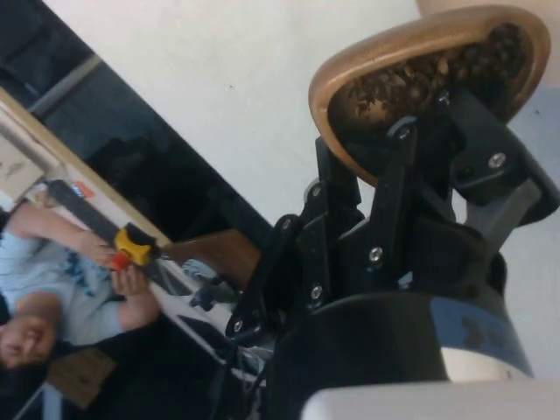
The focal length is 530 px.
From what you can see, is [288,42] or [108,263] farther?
[108,263]

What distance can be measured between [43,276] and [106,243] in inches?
16.82

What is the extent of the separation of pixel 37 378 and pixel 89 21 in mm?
1414

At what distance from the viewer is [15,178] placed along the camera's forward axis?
1131mm

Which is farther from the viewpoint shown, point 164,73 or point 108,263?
point 108,263

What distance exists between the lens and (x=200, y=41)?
497 mm

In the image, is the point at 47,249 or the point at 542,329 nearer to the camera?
the point at 542,329

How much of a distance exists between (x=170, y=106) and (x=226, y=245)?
0.40m

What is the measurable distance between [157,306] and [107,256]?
0.34 m

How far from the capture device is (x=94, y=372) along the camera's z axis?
10.133 ft

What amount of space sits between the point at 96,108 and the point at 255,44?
6.032 feet

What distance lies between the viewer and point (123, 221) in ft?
4.14

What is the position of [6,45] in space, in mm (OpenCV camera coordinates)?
(-748, -470, 1455)

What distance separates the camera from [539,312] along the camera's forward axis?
523 mm

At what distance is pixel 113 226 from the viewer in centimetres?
132.7

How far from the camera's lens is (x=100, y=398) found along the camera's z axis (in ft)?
10.13

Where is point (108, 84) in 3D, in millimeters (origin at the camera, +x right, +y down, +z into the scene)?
(-637, -493, 1961)

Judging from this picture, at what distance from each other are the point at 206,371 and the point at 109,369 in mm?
975

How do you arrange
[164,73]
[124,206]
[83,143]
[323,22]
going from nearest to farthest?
[323,22] < [164,73] < [124,206] < [83,143]

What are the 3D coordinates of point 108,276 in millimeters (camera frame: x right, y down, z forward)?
(-598, 196, 1838)

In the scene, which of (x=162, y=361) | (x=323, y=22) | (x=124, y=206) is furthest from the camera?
(x=162, y=361)

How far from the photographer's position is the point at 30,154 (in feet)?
3.80

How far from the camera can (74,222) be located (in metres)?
1.54
